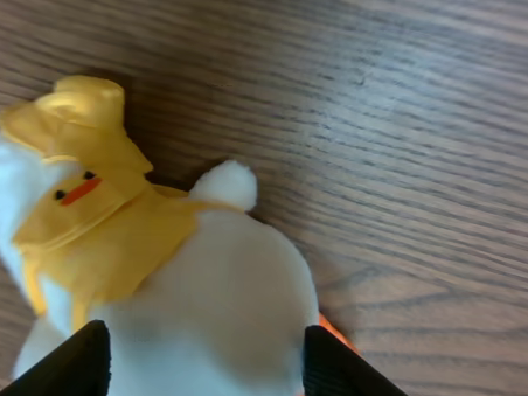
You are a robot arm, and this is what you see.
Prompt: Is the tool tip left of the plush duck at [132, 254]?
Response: no

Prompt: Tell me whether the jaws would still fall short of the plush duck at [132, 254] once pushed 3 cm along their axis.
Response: no

